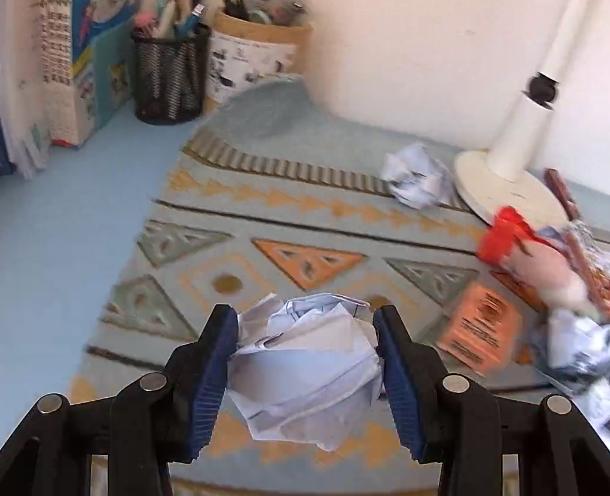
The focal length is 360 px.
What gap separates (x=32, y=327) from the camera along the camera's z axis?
0.15m

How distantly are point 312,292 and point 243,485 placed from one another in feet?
0.37

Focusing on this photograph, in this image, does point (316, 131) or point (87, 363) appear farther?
point (316, 131)

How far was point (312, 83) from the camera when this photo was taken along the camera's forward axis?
0.39 m

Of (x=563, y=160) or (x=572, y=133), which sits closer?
(x=572, y=133)

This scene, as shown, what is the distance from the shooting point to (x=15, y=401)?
0.12 metres

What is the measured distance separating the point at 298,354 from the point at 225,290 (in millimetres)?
106

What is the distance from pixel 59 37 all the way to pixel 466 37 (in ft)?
1.35

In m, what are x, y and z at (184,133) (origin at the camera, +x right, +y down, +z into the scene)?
(-0.109, -0.102, 0.300)

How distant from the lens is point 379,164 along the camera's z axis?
32.2 centimetres

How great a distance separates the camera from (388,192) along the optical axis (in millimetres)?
294

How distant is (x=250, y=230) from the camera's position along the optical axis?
0.23 meters

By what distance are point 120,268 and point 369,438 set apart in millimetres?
161

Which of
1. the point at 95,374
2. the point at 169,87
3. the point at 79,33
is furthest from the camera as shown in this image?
the point at 169,87

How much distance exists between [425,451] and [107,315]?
0.536 feet

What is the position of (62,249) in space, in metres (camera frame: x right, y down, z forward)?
(-0.149, 0.004, 0.187)

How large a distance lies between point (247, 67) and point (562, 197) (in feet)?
1.23

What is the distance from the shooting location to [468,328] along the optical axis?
0.20 meters

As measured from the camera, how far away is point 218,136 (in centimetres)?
30.0

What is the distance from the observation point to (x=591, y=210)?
14.65 inches

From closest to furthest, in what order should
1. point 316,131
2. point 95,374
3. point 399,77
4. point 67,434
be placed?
1. point 67,434
2. point 95,374
3. point 316,131
4. point 399,77

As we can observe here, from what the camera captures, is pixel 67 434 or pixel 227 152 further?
pixel 227 152

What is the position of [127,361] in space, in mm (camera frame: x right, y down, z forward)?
(-85, 56, 153)
